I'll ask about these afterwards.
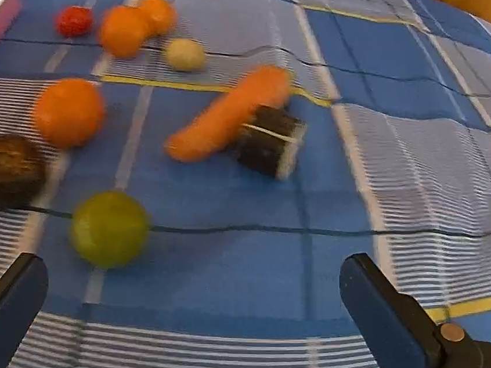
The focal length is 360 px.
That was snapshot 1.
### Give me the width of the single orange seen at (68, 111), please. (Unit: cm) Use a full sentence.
The width across the single orange seen at (68, 111) works out to 4 cm.

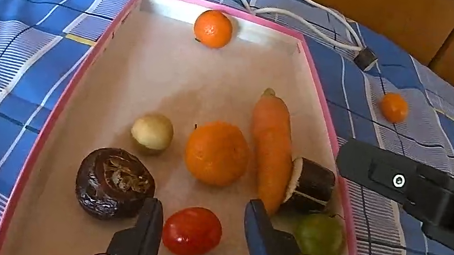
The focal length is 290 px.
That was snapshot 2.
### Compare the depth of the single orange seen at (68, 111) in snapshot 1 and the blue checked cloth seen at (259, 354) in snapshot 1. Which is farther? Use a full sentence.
Between the single orange seen at (68, 111) in snapshot 1 and the blue checked cloth seen at (259, 354) in snapshot 1, the greater distance from the camera belongs to the single orange.

